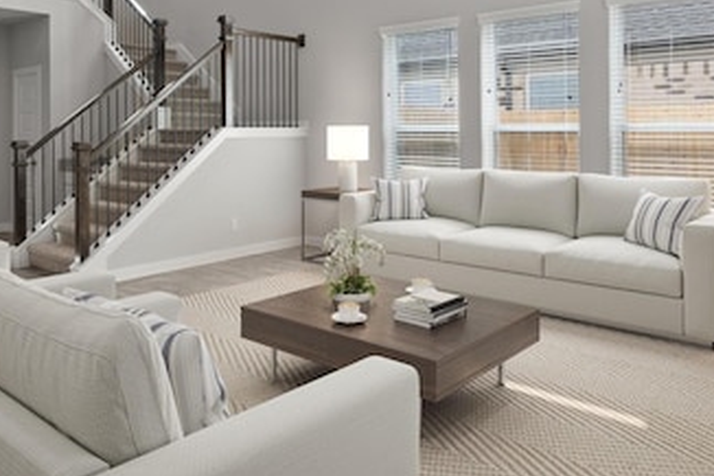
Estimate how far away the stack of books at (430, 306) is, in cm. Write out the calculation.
Edge pixels: (394, 299), (462, 316)
Physical size ≈ 33.3 cm
Apparent size = √((462 − 394)² + (316 − 299)²) = 70 px
Focal length ≈ 670 px
Distance = focal length × physical size / apparent size = 670 × 33.3 / 70 = 318.7 cm
